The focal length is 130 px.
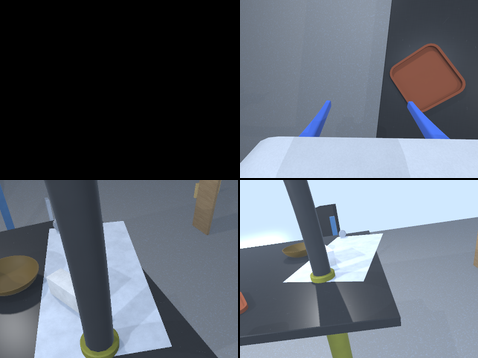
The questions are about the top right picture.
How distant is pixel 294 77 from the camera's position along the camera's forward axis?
1616mm

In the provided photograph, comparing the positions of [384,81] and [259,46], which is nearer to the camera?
[384,81]

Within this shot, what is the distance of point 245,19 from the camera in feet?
6.038

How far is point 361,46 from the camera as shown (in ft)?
4.542

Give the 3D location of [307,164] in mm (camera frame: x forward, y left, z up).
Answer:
(58, 23, -35)

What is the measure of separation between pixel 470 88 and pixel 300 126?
1.691 m

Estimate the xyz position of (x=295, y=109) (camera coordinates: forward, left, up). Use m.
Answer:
(1.614, 0.809, -0.257)

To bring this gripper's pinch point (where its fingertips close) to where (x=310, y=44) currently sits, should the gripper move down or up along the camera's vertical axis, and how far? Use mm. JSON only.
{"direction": "up", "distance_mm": 563}

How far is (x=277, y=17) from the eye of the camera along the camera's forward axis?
168.8 centimetres

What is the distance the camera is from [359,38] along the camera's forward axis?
1390 millimetres

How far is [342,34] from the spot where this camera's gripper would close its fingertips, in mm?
1450

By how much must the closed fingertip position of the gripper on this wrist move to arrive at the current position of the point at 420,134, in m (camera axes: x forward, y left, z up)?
(0.230, -0.174, -0.119)

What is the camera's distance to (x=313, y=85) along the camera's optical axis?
1.542 metres

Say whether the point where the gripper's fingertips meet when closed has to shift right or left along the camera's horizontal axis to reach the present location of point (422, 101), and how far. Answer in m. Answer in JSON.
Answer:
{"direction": "right", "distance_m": 0.176}

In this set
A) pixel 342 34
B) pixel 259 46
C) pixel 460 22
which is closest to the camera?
pixel 460 22

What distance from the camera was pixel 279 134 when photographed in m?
1.679

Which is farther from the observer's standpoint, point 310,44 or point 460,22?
point 310,44

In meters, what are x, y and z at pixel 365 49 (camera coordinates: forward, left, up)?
(1.372, -0.069, 0.421)

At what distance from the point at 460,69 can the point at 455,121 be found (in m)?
0.146

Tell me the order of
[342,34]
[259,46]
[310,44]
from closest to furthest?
[342,34]
[310,44]
[259,46]

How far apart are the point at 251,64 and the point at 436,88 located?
7.525ft

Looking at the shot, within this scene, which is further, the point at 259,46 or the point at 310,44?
the point at 259,46

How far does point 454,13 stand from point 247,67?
238.1cm

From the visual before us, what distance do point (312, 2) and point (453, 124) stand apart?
6.042ft

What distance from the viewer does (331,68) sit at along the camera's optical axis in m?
1.480

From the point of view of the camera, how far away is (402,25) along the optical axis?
0.396m

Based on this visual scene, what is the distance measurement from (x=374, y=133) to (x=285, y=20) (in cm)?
178.0
